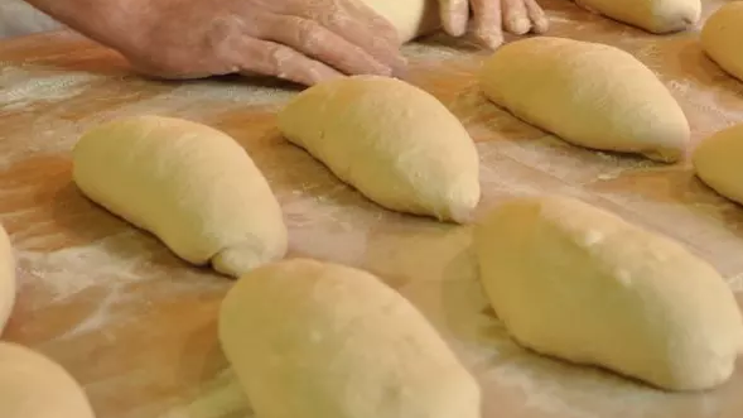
Of pixel column 332, row 356 and pixel column 206, row 1, the one farther from the camera is pixel column 206, row 1.
Measured from the camera, the elongated bread dough at column 608, row 293 is thirty-one inches away.
distance from pixel column 206, row 1 to the elongated bread dough at column 608, row 293 is roughly sixteen inches
From the lens, pixel column 202, row 181 is about thirty-four inches away.
A straight line from pixel column 651, row 363 to pixel column 202, row 181 would be eleven inches long.
The distance from the camera to pixel column 651, row 363 comes out to thirty inches.
